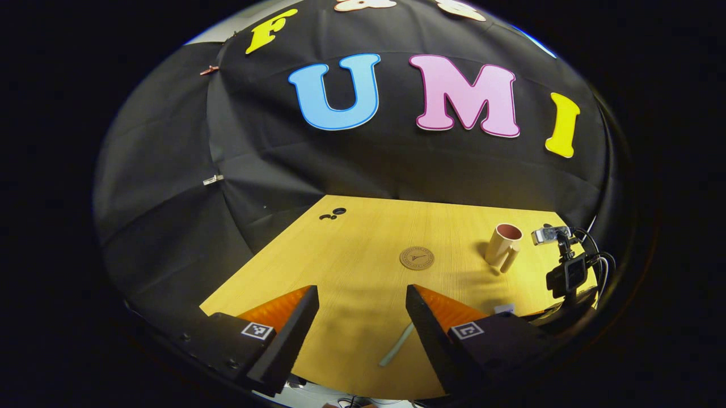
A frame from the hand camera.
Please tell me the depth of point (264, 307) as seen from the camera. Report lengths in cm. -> 9.8
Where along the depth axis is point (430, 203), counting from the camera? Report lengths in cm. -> 65.2
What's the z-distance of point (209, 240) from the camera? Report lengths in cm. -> 57.1
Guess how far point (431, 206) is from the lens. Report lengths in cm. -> 63.4
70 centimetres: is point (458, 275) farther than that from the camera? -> no
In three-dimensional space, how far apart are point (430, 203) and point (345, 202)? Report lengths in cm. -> 32.8
